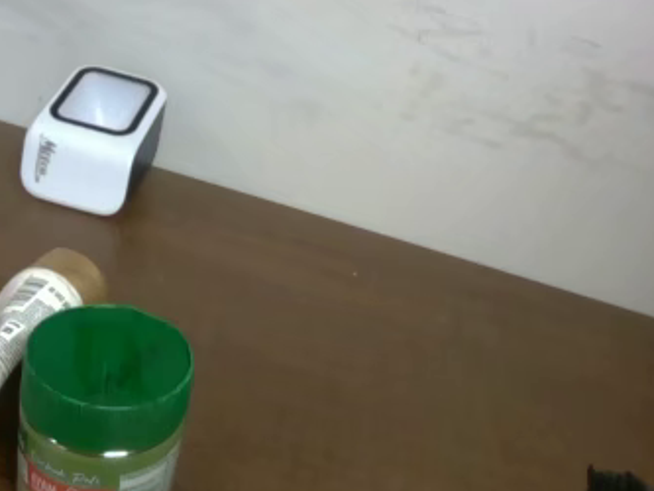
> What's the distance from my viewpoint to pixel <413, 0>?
It's 55.7 cm away.
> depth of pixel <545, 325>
It's 56.8 cm away.
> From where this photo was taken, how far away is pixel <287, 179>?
63.3 cm from the camera.
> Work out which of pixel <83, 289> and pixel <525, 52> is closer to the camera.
The closer one is pixel <83, 289>.
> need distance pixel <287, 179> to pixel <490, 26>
Somewhere around 22.3 cm.
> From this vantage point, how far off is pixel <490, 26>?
Depth: 55.9 cm.
